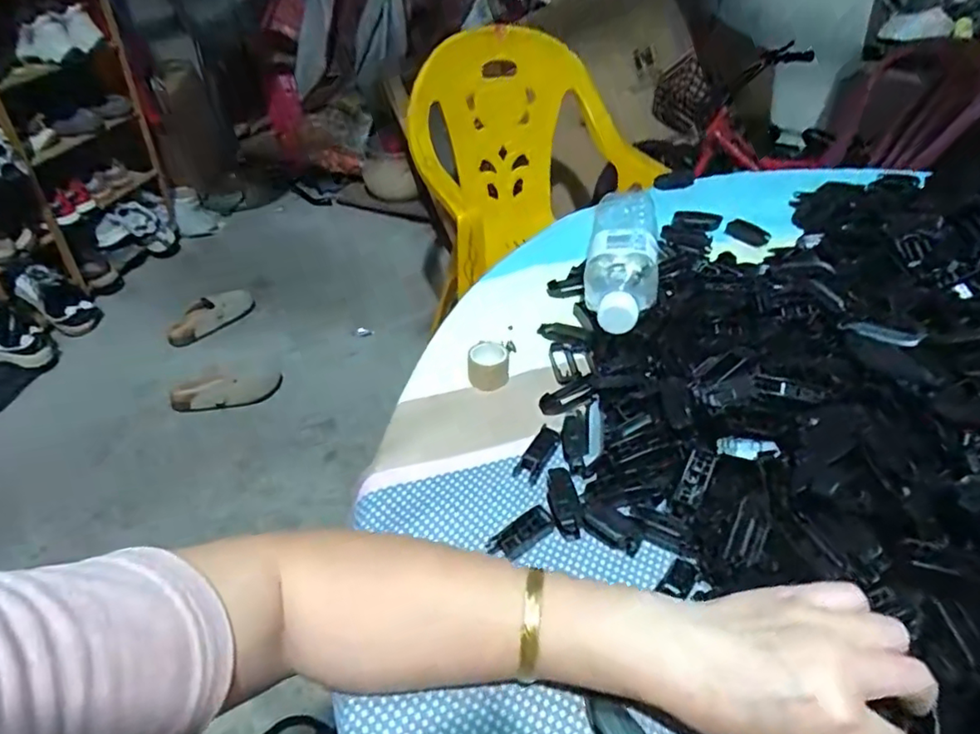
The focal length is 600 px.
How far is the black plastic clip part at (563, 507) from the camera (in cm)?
40.3
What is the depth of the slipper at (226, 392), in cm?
156.8
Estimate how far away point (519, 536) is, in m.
0.385
